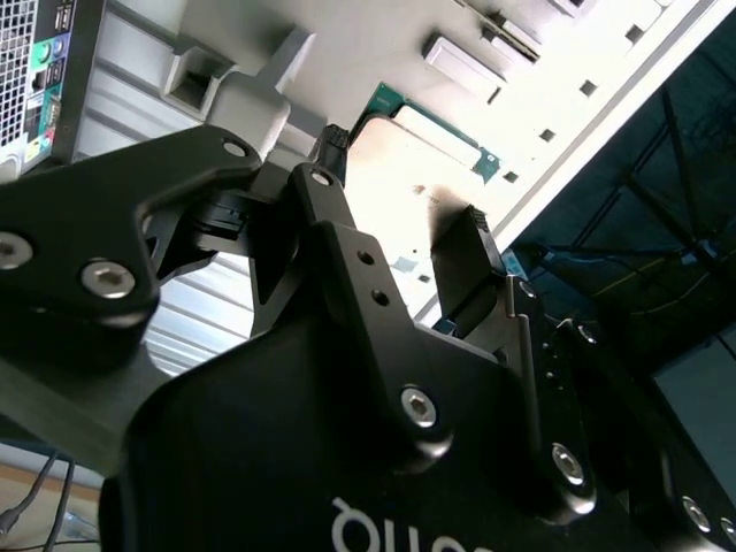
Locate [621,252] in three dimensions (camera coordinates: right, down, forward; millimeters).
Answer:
(672, -58, 1189)

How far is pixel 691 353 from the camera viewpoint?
1.14m

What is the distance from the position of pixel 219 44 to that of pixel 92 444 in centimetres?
30.0

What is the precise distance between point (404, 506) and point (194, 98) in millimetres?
293

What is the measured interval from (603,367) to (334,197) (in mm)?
80

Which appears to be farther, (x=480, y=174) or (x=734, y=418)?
(x=734, y=418)

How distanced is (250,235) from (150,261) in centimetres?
4.1

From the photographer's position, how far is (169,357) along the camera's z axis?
1.617ft

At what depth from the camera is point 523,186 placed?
14.24 inches

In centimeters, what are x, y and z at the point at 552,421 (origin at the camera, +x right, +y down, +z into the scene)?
(3.4, 2.7, 8.2)

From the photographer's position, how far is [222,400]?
0.06 metres

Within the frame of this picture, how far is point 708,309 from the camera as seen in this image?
4.823 feet

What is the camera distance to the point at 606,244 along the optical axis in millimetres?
1324

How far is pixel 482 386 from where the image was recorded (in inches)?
3.59

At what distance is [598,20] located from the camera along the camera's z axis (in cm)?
29.0

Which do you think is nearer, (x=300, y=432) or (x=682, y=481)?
(x=300, y=432)

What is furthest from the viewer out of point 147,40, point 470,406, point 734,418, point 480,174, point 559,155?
point 734,418

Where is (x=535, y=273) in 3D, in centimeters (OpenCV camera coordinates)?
(52.2, -0.4, 140.0)

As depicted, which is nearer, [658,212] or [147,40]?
[147,40]

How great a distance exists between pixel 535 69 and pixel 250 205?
274 mm

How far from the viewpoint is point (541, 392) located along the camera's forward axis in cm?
8.8

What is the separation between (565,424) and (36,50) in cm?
32.3

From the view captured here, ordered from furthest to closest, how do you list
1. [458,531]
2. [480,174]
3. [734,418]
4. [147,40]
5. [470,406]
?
[734,418], [147,40], [480,174], [470,406], [458,531]
